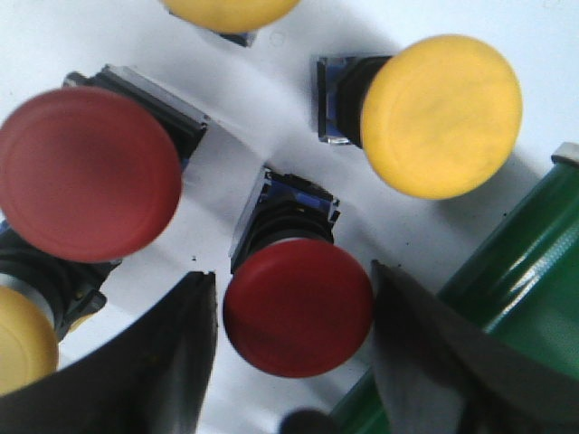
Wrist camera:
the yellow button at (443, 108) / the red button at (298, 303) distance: 6 cm
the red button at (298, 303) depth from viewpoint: 11 cm
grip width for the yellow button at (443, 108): 4 cm
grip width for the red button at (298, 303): 4 cm
